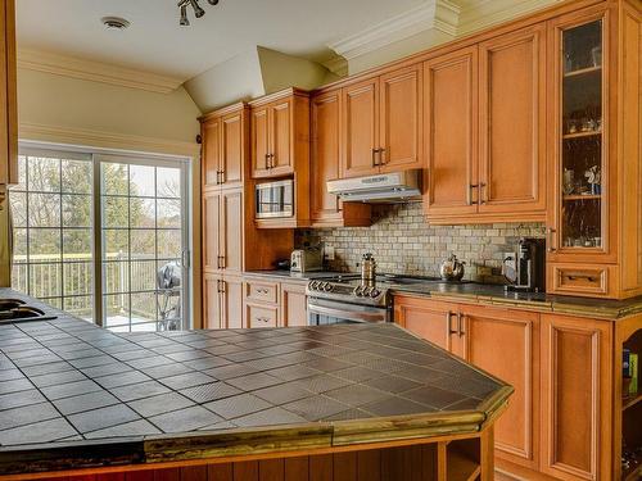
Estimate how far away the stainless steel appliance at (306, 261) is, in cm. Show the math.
Edges: (290, 260), (322, 260)
Physical size: about 28.6 cm
Size in pixels = 322 - 290 = 32 px
Focal length: about 500 px
Depth = focal length * physical size / size in pixels = 500 * 28.6 / 32 = 446.9 cm
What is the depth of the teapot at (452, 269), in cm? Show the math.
Edges: (452, 253), (452, 281)
Physical size: about 18.8 cm
Size in pixels = 281 - 253 = 28 px
Depth = focal length * physical size / size in pixels = 500 * 18.8 / 28 = 335.7 cm
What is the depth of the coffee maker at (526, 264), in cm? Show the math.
Edges: (524, 237), (524, 291)
Physical size: about 31.2 cm
Size in pixels = 291 - 237 = 54 px
Depth = focal length * physical size / size in pixels = 500 * 31.2 / 54 = 288.9 cm
